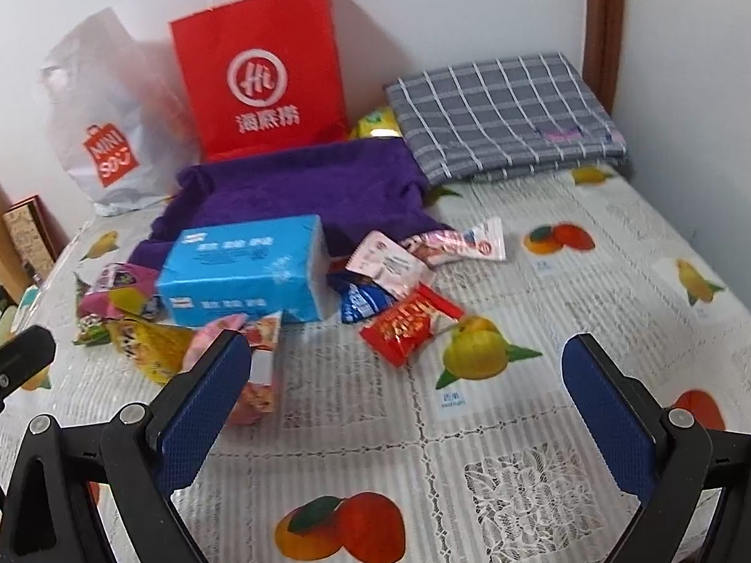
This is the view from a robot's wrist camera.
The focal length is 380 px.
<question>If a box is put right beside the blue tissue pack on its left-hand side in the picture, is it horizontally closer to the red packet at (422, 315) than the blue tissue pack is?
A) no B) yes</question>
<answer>A</answer>
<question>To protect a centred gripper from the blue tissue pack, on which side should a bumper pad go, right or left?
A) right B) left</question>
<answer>B</answer>
